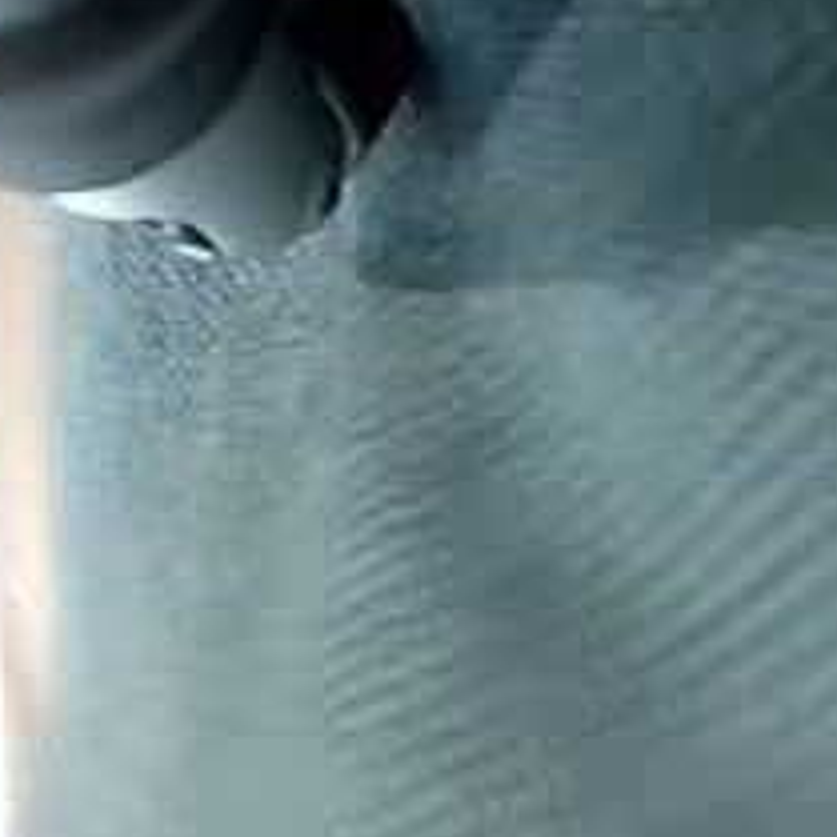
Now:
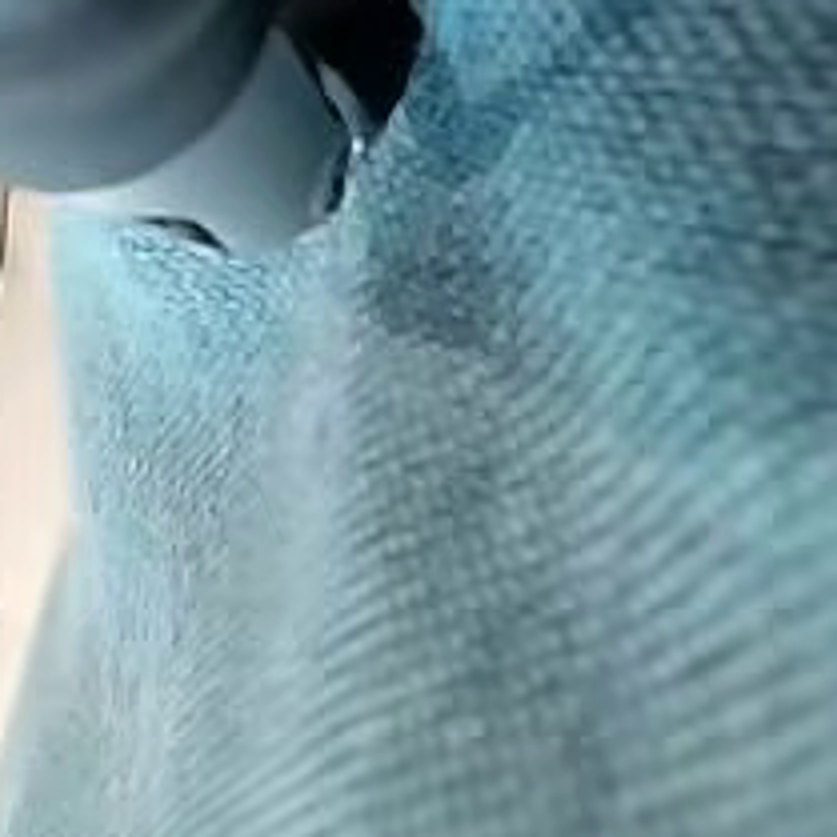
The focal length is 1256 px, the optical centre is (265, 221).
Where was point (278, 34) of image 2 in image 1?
on the gripper
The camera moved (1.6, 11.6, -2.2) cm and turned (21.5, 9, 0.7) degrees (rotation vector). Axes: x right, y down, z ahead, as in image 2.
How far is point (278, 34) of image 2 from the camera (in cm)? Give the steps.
Same point in image 1: it moves with the camera, so can't triangulate
Depth by eye ≈ 9.6 cm
